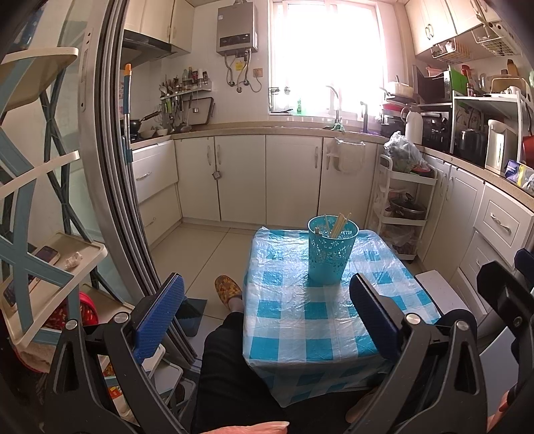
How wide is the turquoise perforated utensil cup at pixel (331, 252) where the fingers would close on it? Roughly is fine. 11 cm
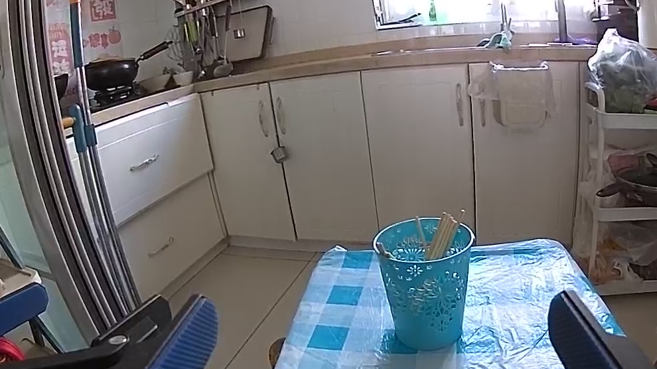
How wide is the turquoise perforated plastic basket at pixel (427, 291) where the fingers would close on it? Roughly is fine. 11 cm
